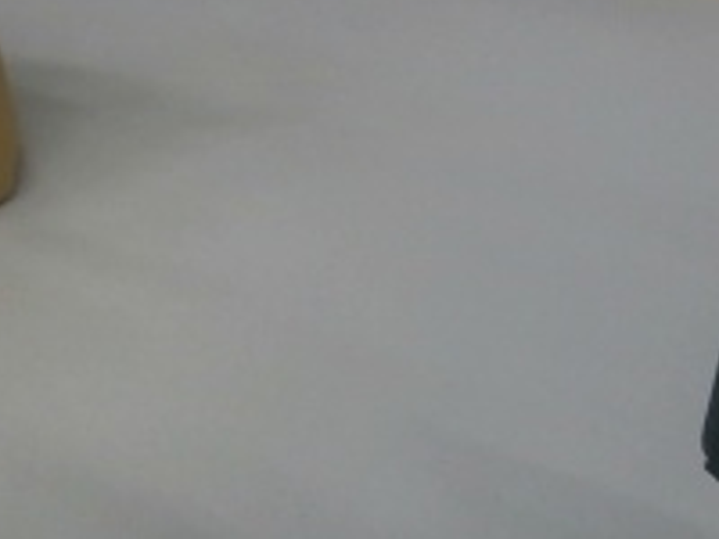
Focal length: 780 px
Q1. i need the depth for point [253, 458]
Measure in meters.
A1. 0.179

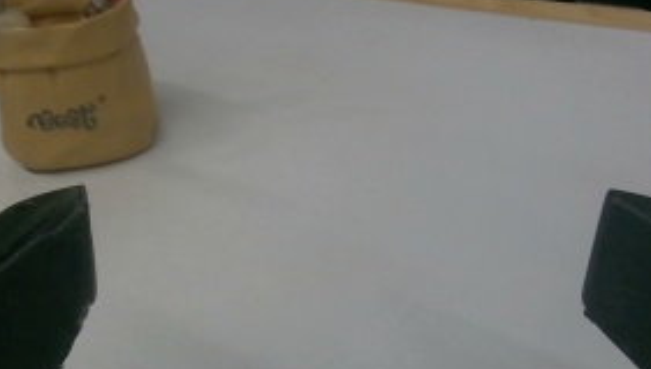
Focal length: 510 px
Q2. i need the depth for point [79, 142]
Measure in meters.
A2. 0.242

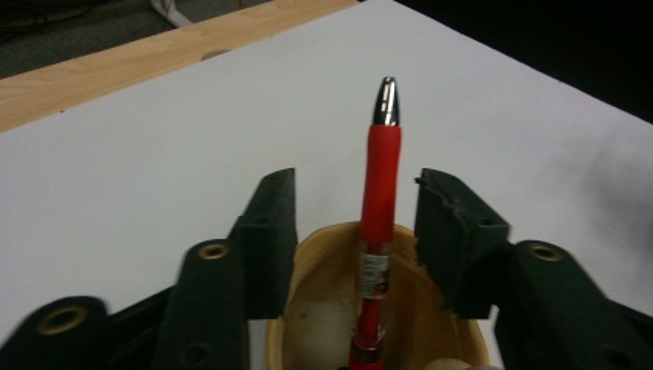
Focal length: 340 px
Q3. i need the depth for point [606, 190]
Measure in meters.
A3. 0.268

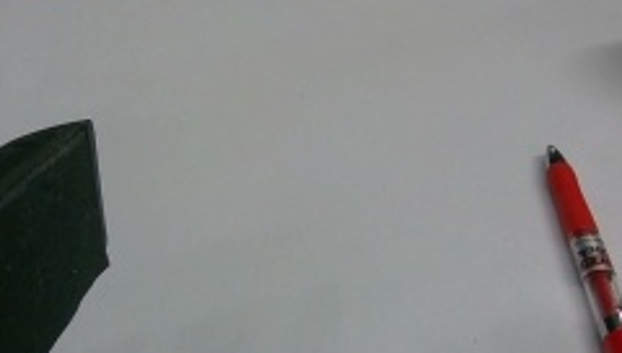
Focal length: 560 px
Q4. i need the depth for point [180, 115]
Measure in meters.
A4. 0.284

